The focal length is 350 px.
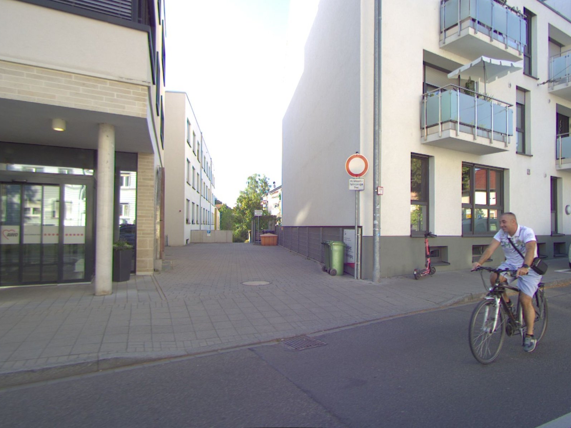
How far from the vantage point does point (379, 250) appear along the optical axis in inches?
373

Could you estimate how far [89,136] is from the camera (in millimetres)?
7103

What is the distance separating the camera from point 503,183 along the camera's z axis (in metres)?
13.0

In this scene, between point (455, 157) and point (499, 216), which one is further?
point (499, 216)

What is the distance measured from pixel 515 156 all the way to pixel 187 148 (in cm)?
2317

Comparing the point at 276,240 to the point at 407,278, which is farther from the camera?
the point at 276,240

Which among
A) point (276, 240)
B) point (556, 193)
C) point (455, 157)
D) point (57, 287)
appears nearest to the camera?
point (57, 287)

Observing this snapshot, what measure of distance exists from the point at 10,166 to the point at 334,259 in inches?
384

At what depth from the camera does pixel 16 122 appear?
6118 mm

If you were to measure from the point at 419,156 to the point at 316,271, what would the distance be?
16.7ft

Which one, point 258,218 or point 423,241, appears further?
point 258,218

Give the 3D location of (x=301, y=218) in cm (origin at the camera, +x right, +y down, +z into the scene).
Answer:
(79, 23, 1685)

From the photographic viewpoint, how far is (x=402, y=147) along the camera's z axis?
10.1 m

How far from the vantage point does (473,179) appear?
15.0 meters

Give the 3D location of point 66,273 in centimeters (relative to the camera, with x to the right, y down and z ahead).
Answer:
(-507, 132, 820)

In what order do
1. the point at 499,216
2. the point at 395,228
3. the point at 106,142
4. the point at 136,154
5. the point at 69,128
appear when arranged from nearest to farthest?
1. the point at 69,128
2. the point at 106,142
3. the point at 136,154
4. the point at 395,228
5. the point at 499,216

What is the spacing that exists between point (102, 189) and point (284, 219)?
16.0m

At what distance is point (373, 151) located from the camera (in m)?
8.97

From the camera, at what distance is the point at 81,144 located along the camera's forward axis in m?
7.88

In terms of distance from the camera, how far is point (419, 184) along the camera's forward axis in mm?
10883

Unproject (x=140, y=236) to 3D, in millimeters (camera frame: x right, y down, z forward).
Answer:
(-4018, 609, 9782)

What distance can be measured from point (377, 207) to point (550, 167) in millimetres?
10518

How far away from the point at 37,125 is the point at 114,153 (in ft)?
8.29
